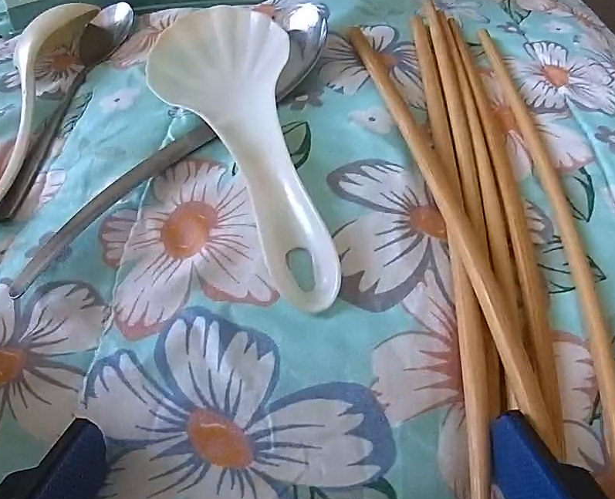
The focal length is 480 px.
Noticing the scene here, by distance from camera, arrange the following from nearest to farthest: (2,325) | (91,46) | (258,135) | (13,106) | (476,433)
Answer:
(476,433)
(2,325)
(258,135)
(13,106)
(91,46)

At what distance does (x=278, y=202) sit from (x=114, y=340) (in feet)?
0.218

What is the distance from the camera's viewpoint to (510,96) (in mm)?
187

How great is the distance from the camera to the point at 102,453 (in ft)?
0.318

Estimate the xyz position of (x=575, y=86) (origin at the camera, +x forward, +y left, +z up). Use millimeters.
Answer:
(194, -129, 81)

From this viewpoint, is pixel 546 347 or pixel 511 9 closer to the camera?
pixel 546 347

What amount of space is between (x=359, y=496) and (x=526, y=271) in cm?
8.5

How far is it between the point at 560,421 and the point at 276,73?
166mm

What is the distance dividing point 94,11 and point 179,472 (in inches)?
9.43

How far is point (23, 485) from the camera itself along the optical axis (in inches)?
2.76

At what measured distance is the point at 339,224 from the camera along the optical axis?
150 mm

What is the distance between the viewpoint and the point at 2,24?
0.270m

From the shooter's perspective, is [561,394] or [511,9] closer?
[561,394]

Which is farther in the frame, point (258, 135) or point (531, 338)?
point (258, 135)

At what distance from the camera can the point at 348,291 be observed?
5.38 inches

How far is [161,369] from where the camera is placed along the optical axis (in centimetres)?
11.9

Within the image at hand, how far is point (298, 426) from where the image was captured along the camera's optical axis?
0.109 metres

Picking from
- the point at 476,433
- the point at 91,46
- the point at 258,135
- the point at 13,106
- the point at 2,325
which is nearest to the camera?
the point at 476,433

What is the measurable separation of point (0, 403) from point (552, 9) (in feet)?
1.114

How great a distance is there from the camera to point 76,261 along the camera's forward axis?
0.475 feet

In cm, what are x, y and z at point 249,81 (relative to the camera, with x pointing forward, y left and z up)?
(19.7, 2.5, 7.4)

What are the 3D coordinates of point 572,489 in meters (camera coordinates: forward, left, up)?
(0.071, -0.051, -0.044)

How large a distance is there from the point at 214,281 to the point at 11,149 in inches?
5.17
